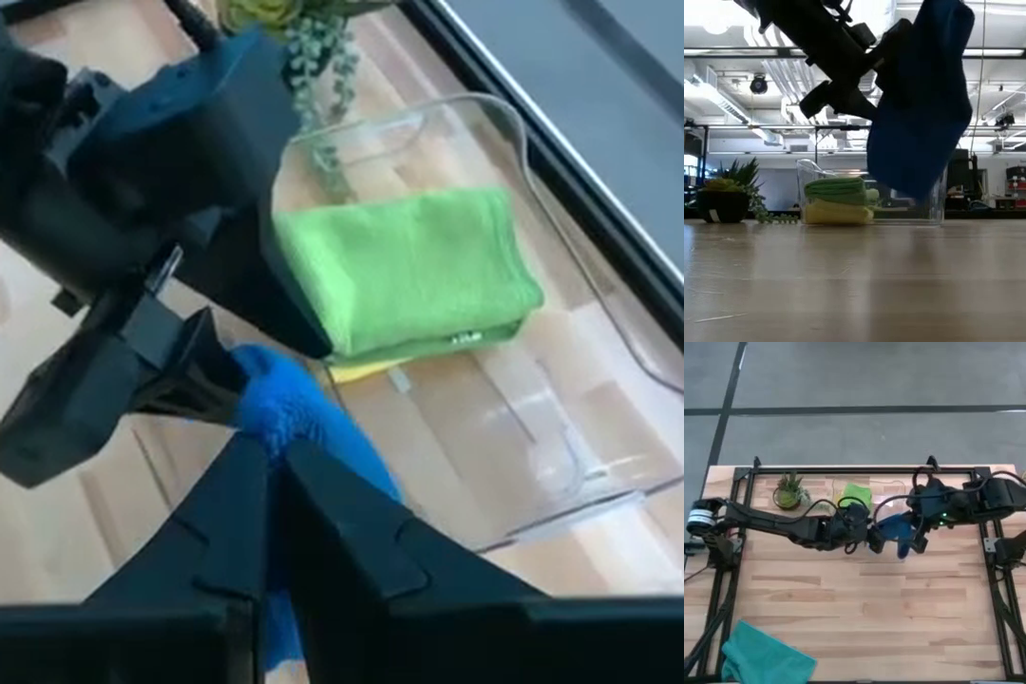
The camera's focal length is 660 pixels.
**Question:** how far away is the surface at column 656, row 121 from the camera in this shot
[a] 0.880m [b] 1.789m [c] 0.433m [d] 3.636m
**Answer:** b

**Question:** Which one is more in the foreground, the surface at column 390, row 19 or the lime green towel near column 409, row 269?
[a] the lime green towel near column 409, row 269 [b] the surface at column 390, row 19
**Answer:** a

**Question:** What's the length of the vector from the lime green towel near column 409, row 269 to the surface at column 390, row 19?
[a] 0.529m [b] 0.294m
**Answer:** b

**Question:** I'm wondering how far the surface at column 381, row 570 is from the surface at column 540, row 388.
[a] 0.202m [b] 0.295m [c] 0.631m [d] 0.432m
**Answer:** d

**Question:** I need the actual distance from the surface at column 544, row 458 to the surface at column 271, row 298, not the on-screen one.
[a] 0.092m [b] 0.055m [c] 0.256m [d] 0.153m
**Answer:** c

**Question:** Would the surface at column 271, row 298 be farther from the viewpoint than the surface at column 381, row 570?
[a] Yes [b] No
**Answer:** a

